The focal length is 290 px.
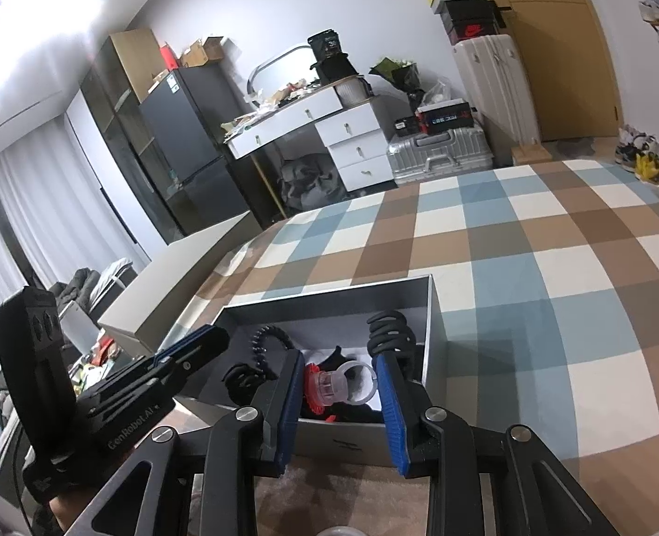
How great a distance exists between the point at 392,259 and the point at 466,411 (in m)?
0.19

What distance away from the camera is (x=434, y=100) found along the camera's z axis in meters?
1.31

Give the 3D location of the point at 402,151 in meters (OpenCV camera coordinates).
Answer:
(0.330, -0.537, 1.211)

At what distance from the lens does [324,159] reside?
1.93m

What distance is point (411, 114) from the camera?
163.5 cm

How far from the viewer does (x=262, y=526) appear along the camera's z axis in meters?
0.13

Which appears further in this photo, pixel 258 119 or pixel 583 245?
pixel 258 119

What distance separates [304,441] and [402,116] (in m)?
1.94

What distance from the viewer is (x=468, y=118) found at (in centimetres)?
101.3

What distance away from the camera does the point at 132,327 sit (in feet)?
1.29

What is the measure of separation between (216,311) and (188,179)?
1925 mm

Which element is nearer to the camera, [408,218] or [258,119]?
[408,218]

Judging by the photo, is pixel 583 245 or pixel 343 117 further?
pixel 343 117

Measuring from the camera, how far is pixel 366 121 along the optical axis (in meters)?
1.39

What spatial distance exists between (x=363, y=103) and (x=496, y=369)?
1506 millimetres

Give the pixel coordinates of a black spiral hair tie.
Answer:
[270, 348]

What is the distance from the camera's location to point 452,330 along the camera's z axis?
200 mm

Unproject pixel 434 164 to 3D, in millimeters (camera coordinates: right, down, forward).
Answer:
(468, -473, 1179)
